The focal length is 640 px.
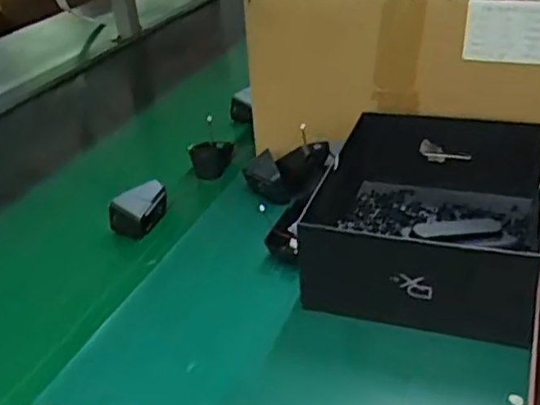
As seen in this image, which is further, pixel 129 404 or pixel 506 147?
pixel 506 147

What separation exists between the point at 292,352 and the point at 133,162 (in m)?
1.137

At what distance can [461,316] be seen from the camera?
0.508 meters

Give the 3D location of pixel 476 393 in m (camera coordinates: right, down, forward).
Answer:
(0.153, 0.141, 0.475)

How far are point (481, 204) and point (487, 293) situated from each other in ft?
0.644

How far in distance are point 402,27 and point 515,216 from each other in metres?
0.228

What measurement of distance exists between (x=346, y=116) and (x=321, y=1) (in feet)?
0.630

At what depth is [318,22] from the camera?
2.397ft

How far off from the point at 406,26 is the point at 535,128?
0.168 metres

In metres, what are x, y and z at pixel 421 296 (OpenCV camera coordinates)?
(0.121, 0.075, 0.511)

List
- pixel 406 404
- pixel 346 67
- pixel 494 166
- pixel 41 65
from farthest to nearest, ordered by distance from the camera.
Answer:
pixel 41 65
pixel 346 67
pixel 494 166
pixel 406 404

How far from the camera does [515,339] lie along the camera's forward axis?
50.2 centimetres

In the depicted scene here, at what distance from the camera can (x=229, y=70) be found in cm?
147.9

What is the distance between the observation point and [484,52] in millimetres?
649

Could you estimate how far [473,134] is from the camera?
0.676 meters

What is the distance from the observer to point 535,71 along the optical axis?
65.6 centimetres

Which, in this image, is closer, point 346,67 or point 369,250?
point 369,250

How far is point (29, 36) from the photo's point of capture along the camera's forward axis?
172.1 cm

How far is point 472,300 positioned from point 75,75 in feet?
3.822

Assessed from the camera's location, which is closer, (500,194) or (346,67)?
(500,194)

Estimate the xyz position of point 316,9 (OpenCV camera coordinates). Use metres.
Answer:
(0.052, -0.214, 0.712)

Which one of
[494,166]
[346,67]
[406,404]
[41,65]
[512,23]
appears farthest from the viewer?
[41,65]

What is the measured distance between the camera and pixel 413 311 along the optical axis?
0.522m
